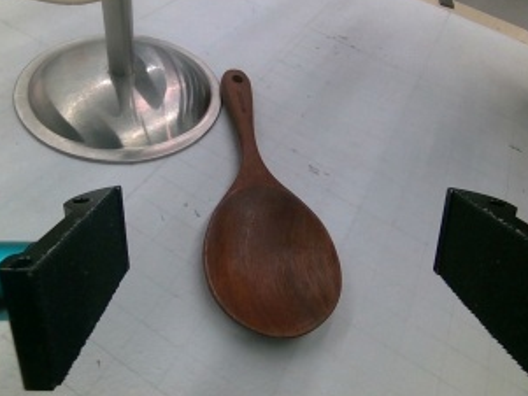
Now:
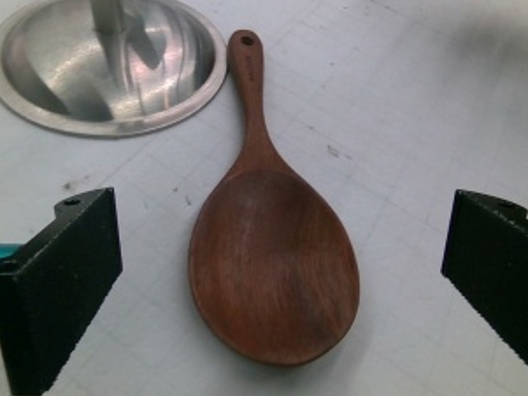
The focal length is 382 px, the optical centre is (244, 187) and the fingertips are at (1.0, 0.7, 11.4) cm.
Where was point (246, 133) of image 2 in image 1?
[242, 156]
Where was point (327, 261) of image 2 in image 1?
[314, 258]
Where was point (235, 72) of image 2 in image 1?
[229, 105]
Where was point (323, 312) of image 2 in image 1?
[314, 297]
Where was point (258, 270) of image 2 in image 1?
[259, 266]
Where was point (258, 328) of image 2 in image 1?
[263, 310]
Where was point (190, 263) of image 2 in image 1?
[204, 262]
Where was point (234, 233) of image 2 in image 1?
[238, 238]
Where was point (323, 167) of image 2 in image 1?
[307, 182]
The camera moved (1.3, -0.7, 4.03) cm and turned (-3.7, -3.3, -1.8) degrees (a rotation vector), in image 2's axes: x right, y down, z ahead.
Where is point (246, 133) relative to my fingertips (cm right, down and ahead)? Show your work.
In image 1: (242, 156)
Lens distortion: small
Without the rotation = (242, 156) rotated by (3.7, 3.3, 1.8) degrees = (265, 131)
Disparity in x = 265 - 246 = 19 px
Pixels from centre = 265 - 244 = 21 px
Depth = (focal length * move right - pixels from centre * move ahead) / disparity = (382 * 1.3 - 21 * 4.03) / 19 = (496.6 - 84.63) / 19 = 411.97 / 19 = 21.7 cm
Right of the camera = (x - centre x) * depth / focal length = (246 - 244) * 21.7 / 382 = 0.1 cm
Down from the camera = (y - centre y) * depth / focal length = (133 - 187) * 21.7 / 382 = -3.1 cm
Offset = (right, down, depth) - fingertips = (0.1, -3.1, 21.7) - (1.0, 0.7, 11.4) = (-0.9, -3.8, 10.3) cm
Between the fingers? no
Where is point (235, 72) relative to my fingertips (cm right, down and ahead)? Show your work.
In image 1: (229, 105)
Lens distortion: small
Without the rotation = (229, 105) rotated by (3.7, 3.3, 1.8) degrees = (254, 79)
Disparity in x = 254 - 235 = 19 px
Pixels from centre = 254 - 244 = 10 px
Depth = (focal length * move right - pixels from centre * move ahead) / disparity = (382 * 1.3 - 10 * 4.03) / 19 = (496.6 - 40.3) / 19 = 456.3 / 19 = 24.0 cm
Right of the camera = (x - centre x) * depth / focal length = (235 - 244) * 24.0 / 382 = -0.6 cm
Down from the camera = (y - centre y) * depth / focal length = (72 - 187) * 24.0 / 382 = -7.2 cm
Offset = (right, down, depth) - fingertips = (-0.6, -7.2, 24.0) - (1.0, 0.7, 11.4) = (-1.6, -7.9, 12.6) cm
Between the fingers? no
